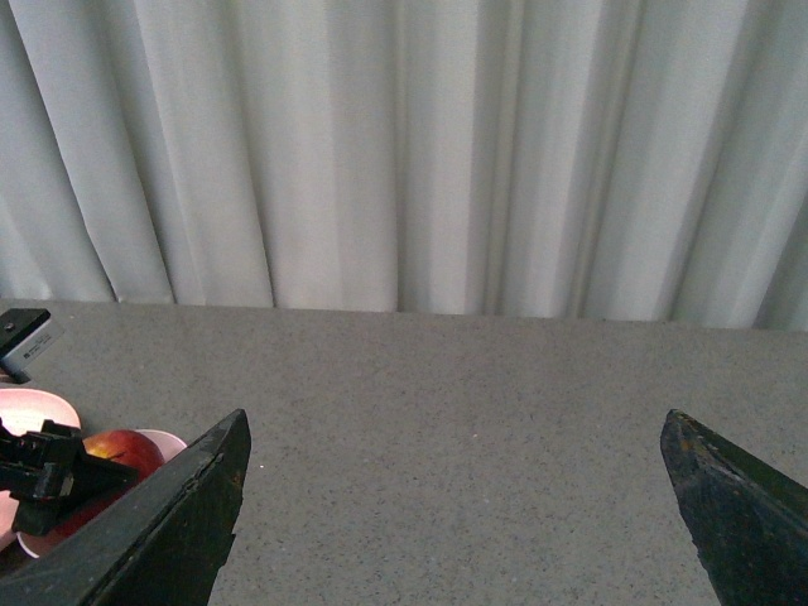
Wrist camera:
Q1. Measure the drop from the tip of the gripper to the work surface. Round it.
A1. 29 cm.

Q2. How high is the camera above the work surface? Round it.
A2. 36 cm.

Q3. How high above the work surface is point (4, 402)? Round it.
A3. 2 cm.

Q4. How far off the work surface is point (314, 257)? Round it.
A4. 8 cm.

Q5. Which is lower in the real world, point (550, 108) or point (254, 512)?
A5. Point (254, 512).

